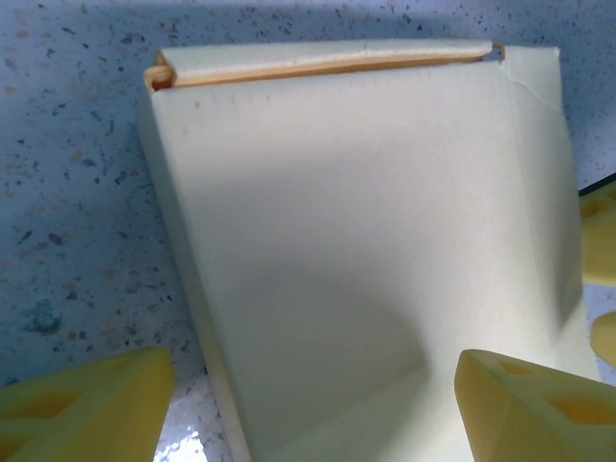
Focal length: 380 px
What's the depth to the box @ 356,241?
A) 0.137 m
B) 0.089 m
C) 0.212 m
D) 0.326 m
B
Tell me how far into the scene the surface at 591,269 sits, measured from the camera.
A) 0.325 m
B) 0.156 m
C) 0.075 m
B
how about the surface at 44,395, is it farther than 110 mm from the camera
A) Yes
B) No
B
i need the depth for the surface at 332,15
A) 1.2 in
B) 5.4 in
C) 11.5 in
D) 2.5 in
B
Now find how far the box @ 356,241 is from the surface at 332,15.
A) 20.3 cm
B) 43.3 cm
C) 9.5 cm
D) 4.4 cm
C
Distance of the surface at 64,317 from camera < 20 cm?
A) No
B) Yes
B
